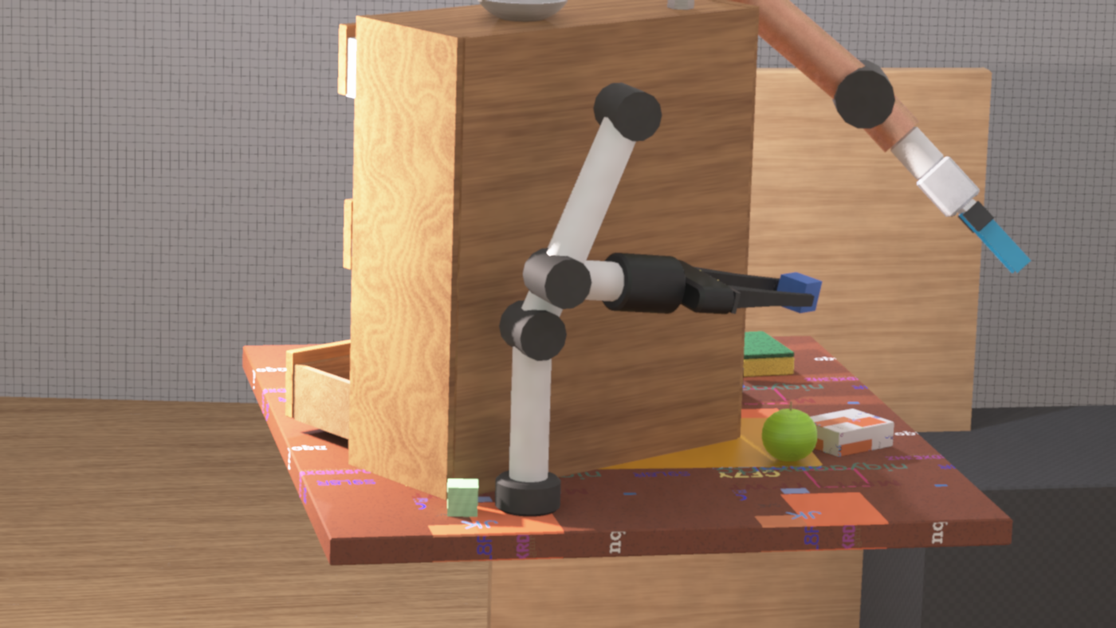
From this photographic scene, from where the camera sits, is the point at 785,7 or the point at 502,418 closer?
the point at 502,418

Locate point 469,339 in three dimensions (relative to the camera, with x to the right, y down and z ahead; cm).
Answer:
(-9.3, 2.7, 371.4)

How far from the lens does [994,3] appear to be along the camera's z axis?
7400 millimetres

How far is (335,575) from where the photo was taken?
6.419 m

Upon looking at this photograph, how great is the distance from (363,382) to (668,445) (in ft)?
1.195

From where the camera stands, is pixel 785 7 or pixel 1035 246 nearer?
pixel 785 7

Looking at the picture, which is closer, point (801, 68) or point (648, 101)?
point (648, 101)

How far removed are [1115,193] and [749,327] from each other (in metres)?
1.874

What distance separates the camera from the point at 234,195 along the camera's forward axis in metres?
7.474

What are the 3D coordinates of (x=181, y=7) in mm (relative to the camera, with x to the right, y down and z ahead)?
(-793, -645, 7378)

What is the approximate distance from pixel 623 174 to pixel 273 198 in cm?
372.5

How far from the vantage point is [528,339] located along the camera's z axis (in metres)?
3.645

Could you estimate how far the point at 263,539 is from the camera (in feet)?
21.716

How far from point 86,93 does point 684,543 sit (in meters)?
3.974

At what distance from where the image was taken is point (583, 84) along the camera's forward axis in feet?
12.304

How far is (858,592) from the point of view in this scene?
601.7cm

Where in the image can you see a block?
(462, 497)

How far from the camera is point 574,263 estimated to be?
3.591 metres
